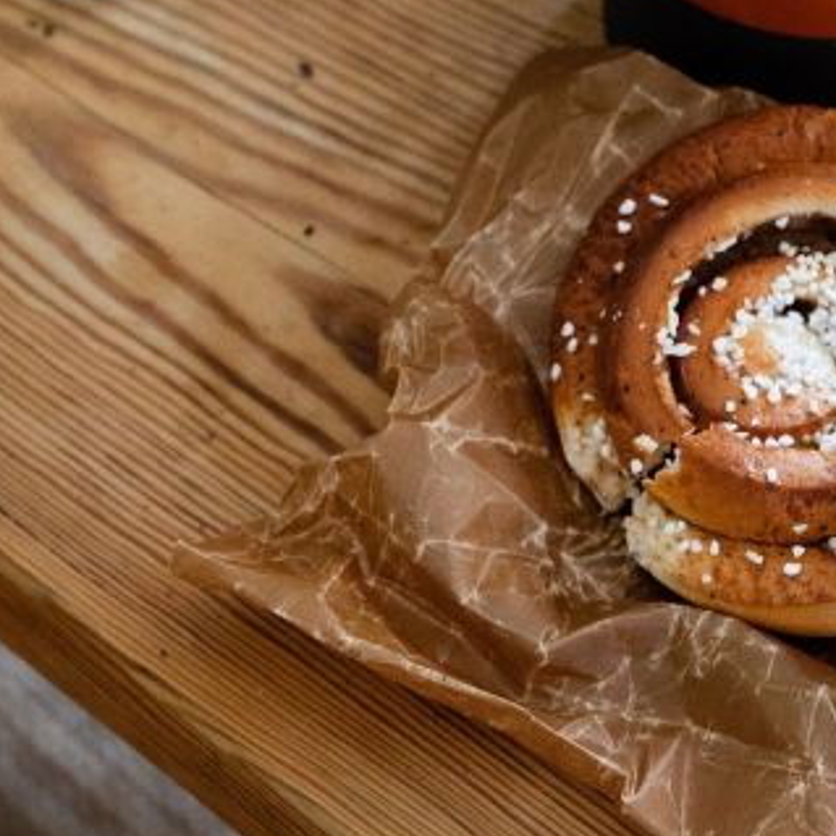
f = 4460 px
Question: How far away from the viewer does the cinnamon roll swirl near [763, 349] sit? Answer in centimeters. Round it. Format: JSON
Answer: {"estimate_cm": 108}

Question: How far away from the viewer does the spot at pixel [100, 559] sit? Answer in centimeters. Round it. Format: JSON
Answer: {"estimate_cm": 110}

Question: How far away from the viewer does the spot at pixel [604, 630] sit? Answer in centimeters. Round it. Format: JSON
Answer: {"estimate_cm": 106}

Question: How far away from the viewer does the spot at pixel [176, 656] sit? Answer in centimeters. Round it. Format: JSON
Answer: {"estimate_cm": 109}

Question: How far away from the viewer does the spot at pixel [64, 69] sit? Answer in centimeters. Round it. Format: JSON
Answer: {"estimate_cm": 121}

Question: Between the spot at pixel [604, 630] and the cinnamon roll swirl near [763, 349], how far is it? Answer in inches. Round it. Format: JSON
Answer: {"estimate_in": 3}

